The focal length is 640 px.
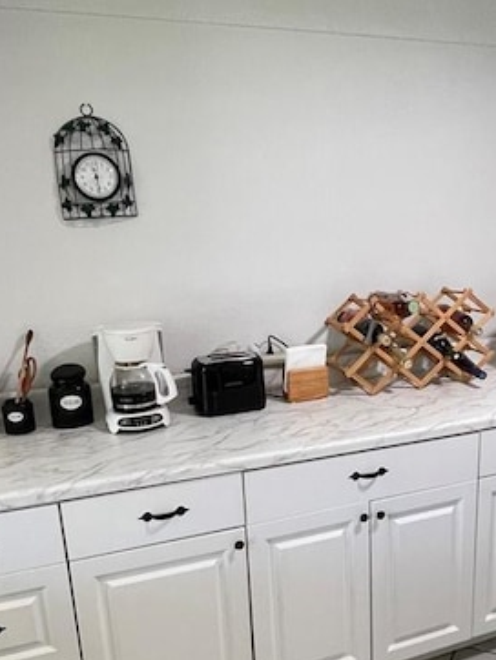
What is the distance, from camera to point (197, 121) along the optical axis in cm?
225

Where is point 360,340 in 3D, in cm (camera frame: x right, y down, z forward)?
(40, 5, 225)

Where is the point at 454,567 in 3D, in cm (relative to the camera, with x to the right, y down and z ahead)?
(69, 79, 199)

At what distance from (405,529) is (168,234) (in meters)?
1.25

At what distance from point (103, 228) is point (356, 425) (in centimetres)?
104

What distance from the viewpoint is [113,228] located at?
2.21 m

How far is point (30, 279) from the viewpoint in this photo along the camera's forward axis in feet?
7.10

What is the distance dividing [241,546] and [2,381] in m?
0.96

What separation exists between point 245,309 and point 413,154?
879 mm

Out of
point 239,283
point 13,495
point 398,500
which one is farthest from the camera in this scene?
point 239,283

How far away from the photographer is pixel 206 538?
173cm

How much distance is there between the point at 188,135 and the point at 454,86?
3.45 ft

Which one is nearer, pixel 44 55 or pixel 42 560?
pixel 42 560

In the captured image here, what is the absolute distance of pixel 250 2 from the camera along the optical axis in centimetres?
225

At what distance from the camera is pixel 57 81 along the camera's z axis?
2.13 m

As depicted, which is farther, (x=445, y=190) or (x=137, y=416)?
(x=445, y=190)

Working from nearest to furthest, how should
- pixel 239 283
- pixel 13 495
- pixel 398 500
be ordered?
pixel 13 495
pixel 398 500
pixel 239 283

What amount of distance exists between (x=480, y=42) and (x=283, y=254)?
43.9 inches

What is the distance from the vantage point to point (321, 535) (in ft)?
6.01

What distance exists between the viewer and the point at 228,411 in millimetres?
2053

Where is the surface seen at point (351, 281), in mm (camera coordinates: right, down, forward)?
(406, -172, 2464)

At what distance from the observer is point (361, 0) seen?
7.70 ft

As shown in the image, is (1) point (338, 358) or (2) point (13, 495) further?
(1) point (338, 358)
